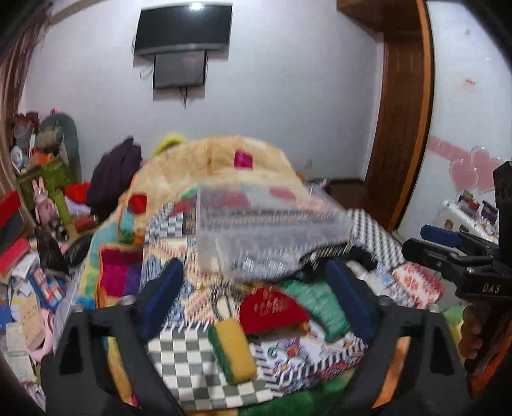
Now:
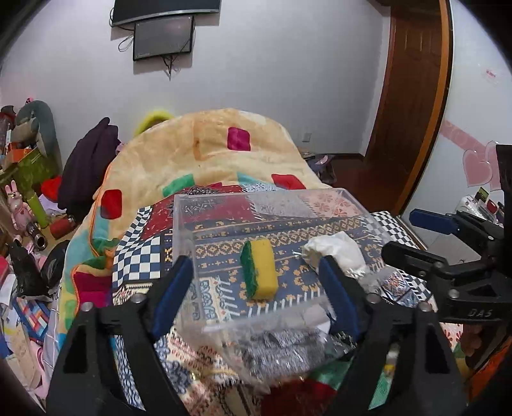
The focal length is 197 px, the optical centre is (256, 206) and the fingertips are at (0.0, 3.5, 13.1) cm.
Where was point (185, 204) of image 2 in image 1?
[202, 196]
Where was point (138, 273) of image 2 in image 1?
[166, 232]
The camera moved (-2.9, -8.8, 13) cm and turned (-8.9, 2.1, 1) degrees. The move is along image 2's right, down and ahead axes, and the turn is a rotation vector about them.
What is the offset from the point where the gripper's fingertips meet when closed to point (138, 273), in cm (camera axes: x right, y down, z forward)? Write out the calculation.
Same point in image 1: (166, 232)
Lens distortion: too large to triangulate
Depth: about 21.1 cm
Right of the camera: about -15.2 cm
Down from the camera: about 8.6 cm
From the fingertips = (right, down, depth) - fingertips = (-15.2, 8.6, 21.1) - (0.0, 3.5, 13.1) = (-15.2, 5.1, 8.0) cm
If I closed now, would that point be between the fingertips? no
